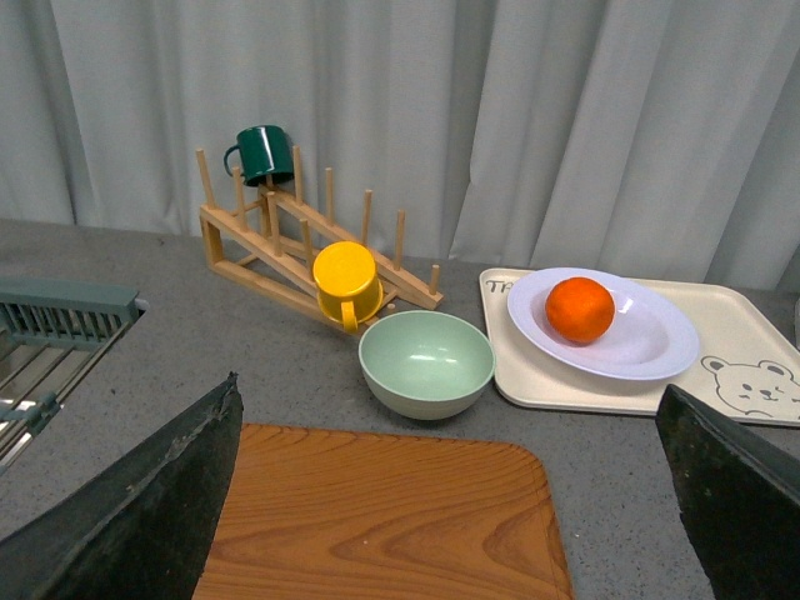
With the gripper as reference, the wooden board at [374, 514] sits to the left.
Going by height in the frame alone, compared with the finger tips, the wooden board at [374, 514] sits lower.
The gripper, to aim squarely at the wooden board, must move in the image down.
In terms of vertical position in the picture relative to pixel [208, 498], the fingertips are further up.
